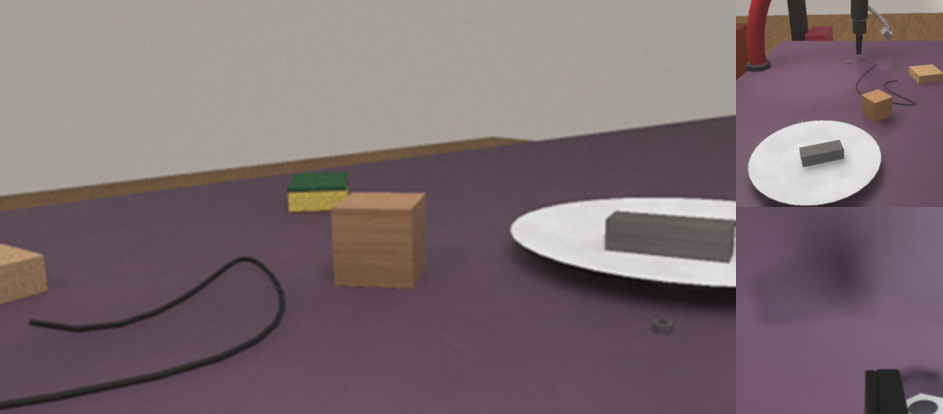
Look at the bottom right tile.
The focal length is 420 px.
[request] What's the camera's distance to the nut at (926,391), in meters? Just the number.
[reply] 0.142
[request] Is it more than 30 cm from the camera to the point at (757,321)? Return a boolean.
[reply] false
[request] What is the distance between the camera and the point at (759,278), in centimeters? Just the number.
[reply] 11.8
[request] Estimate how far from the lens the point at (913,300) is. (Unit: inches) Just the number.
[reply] 4.8
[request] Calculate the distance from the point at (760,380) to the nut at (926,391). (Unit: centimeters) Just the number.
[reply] 5.9
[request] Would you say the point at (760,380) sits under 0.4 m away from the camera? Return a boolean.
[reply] true
